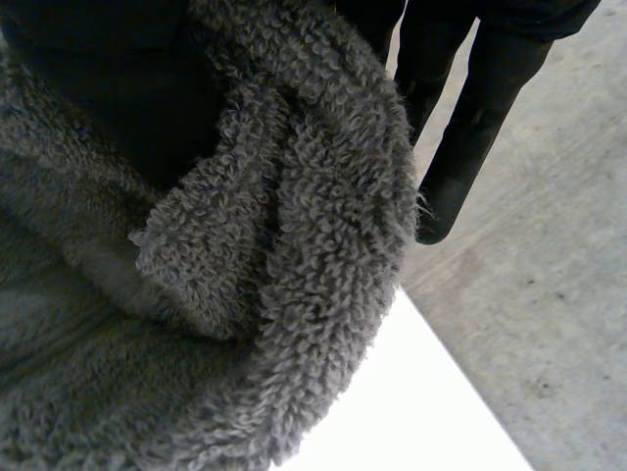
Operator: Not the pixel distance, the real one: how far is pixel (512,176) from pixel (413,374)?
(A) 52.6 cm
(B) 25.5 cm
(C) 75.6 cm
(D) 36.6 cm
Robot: (D) 36.6 cm
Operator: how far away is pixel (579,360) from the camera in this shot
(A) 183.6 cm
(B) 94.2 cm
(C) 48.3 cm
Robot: (C) 48.3 cm
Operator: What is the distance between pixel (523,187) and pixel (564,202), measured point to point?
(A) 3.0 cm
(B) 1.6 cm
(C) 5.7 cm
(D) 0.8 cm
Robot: (C) 5.7 cm
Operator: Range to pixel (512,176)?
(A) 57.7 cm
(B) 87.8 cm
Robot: (A) 57.7 cm
